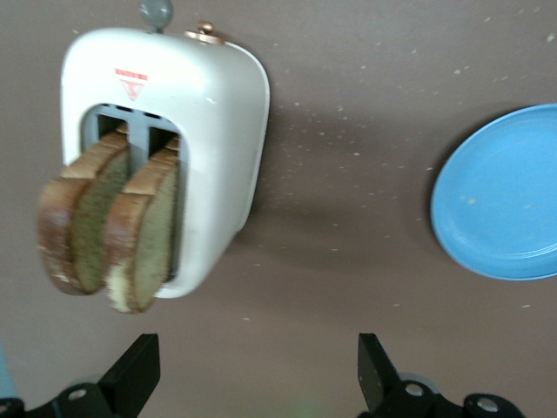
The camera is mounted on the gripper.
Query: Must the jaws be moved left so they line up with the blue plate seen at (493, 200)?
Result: No
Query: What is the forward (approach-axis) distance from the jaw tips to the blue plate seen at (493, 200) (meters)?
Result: 0.220
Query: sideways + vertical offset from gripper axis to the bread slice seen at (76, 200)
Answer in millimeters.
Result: left: 116 and up: 66
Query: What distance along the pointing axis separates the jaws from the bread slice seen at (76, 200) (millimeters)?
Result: 48
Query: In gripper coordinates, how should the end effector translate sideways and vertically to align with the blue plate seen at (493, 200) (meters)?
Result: right: 0.250 and up: 0.057
